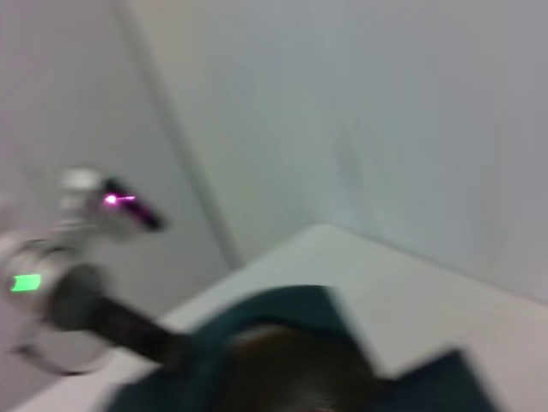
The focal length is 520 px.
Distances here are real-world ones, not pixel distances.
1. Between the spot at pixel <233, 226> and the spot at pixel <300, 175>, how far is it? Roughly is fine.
around 57 cm
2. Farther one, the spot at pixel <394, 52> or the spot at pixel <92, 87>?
the spot at pixel <92, 87>
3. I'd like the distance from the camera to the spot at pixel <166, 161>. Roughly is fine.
around 137 cm
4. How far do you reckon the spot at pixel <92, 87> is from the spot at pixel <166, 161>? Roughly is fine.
around 25 cm
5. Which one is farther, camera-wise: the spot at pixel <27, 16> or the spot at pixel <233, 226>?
the spot at pixel <233, 226>
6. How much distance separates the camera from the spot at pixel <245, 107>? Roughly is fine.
around 93 cm
